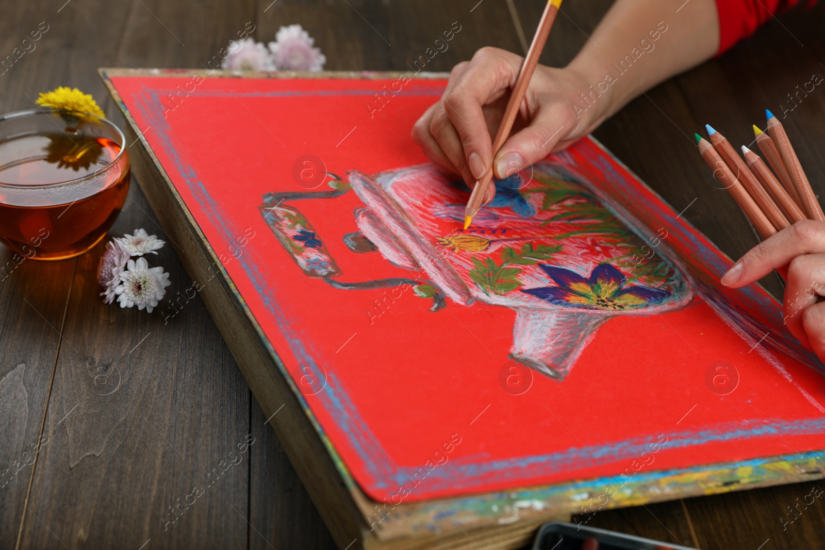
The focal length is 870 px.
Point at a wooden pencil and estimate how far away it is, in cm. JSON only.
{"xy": [747, 179], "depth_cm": 39.9}
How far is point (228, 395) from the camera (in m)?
0.365
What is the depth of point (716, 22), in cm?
56.5
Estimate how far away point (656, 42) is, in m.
0.538
